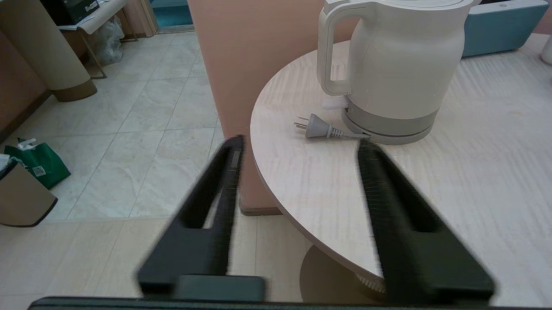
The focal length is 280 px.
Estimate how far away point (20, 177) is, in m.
1.243
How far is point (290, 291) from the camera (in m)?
1.007
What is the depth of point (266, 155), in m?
0.411
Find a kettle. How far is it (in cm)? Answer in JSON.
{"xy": [396, 73], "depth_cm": 34.7}
